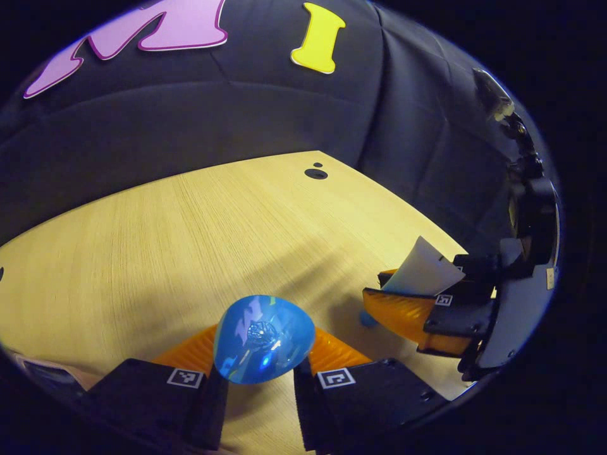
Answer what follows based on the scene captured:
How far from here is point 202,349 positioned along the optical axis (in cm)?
8.4

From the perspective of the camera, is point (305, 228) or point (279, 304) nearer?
point (279, 304)

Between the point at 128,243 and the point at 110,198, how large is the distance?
0.609 feet

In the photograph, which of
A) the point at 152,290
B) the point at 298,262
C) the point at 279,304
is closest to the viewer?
the point at 279,304

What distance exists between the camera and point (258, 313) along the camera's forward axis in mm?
92

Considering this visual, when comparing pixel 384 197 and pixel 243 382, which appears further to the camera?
pixel 384 197

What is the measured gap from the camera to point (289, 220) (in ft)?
1.112

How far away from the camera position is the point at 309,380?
0.069 m

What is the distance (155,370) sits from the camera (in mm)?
49

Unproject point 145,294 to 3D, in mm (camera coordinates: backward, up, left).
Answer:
(-185, -98, 194)

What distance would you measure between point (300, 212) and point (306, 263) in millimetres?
121

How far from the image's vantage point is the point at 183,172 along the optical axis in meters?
0.391

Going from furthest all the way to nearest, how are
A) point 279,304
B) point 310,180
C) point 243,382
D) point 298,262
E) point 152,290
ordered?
point 310,180 > point 298,262 > point 152,290 > point 279,304 > point 243,382

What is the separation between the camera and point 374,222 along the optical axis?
1.340 ft

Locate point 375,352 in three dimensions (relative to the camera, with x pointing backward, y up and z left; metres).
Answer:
(-0.201, -0.178, -0.103)

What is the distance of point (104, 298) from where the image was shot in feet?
0.506

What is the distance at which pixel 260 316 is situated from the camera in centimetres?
9.1

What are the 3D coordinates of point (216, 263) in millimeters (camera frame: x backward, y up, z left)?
(-250, -55, 116)

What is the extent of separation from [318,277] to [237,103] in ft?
1.372

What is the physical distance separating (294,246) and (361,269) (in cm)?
11.3

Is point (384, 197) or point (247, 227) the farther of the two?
point (384, 197)

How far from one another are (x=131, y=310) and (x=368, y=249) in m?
0.371

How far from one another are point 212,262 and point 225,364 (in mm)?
200
